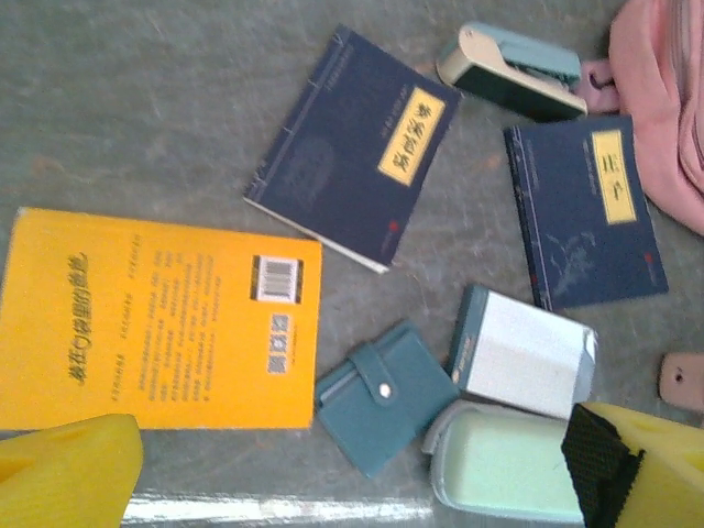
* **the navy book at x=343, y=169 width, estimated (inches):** 5.0
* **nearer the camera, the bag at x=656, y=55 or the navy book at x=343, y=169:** navy book
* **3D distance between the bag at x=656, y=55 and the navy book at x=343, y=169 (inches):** 13.7
